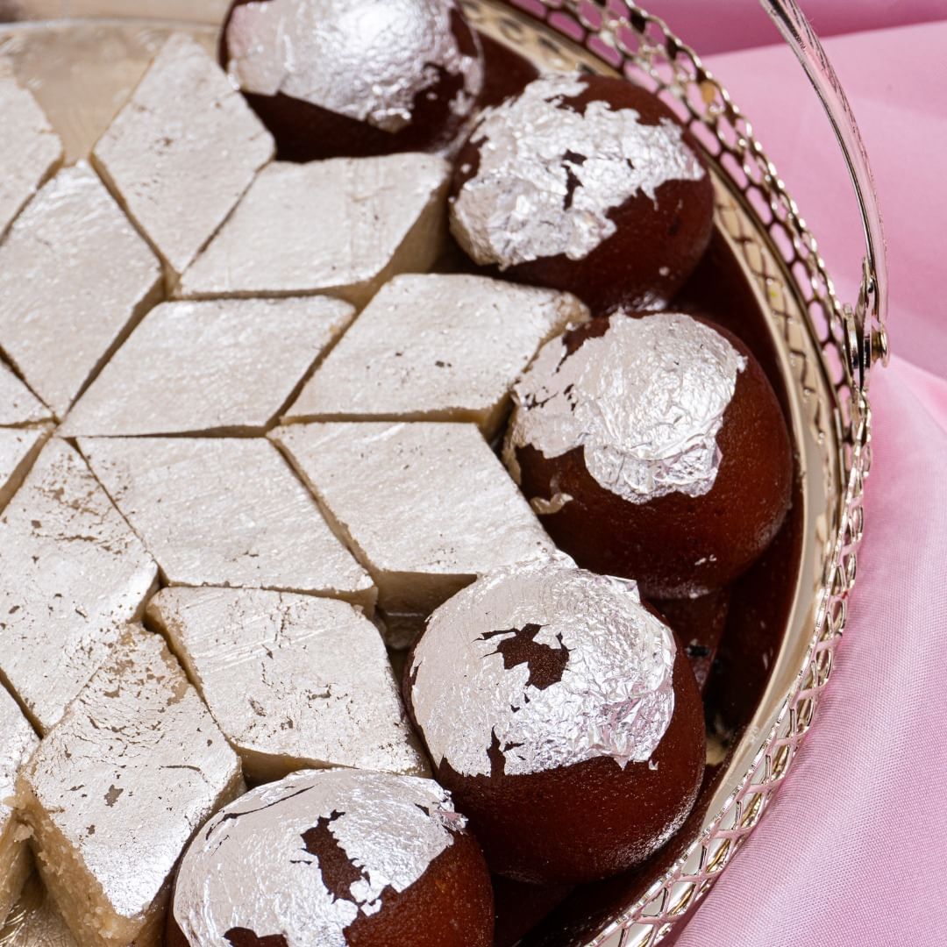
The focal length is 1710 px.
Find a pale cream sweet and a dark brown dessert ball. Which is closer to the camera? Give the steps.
Pale cream sweet: at (436, 352), depth ≈ 26.2 cm
Dark brown dessert ball: at (558, 722), depth ≈ 22.0 cm
Comparison: 22.0 < 26.2
Closer to the camera: dark brown dessert ball
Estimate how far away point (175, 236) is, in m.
0.277
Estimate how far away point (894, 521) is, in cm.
26.8
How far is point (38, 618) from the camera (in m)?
0.245
